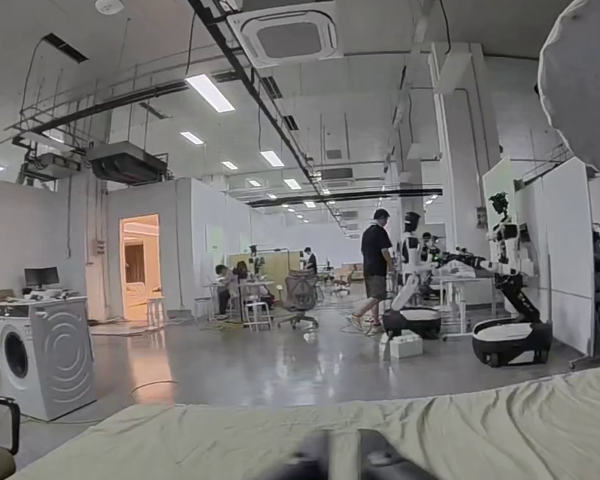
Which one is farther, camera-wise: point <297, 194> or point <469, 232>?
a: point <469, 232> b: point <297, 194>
b: point <297, 194>
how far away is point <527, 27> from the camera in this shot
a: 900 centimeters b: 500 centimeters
b: 500 centimeters
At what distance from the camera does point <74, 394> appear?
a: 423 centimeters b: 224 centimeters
b: 224 centimeters
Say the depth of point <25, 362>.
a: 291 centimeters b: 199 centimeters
b: 199 centimeters
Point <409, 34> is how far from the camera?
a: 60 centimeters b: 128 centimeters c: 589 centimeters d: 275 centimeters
c: 589 centimeters
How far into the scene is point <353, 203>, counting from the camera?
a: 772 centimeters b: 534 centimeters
a: 772 centimeters
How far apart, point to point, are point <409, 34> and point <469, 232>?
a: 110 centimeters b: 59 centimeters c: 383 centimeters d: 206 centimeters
c: 383 centimeters
